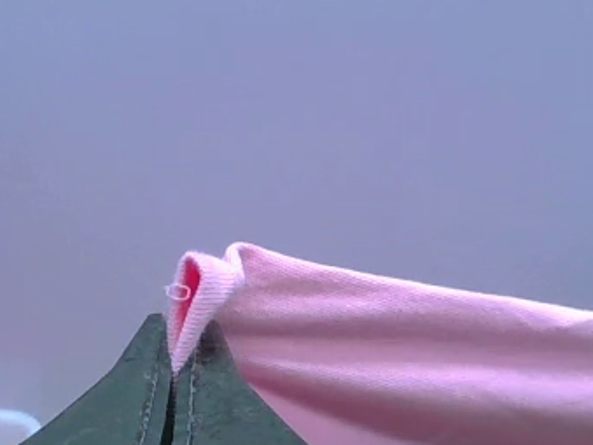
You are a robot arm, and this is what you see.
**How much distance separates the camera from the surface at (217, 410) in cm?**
8.9 centimeters

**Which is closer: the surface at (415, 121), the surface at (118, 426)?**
the surface at (118, 426)

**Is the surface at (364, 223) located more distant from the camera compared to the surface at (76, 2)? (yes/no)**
yes

